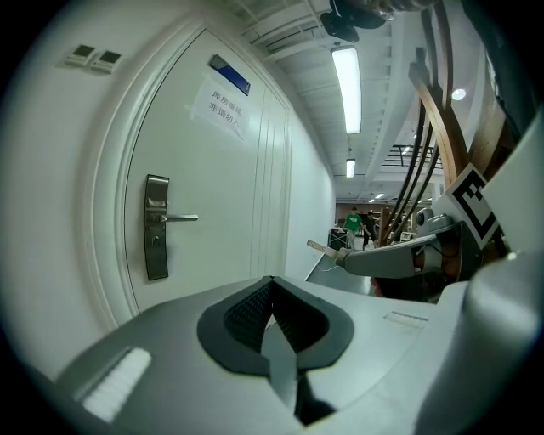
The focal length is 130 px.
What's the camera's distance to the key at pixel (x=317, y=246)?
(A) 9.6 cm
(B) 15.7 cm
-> B
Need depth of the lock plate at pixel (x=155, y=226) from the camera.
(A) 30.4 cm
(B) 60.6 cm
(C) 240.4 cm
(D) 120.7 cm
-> A
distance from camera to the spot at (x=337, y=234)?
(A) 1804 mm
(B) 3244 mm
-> B
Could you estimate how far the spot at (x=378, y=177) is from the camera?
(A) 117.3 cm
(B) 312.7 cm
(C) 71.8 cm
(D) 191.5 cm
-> B
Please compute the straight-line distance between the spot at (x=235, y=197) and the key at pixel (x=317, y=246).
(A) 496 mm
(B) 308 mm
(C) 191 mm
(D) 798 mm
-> A
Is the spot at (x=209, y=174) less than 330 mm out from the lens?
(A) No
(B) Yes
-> A
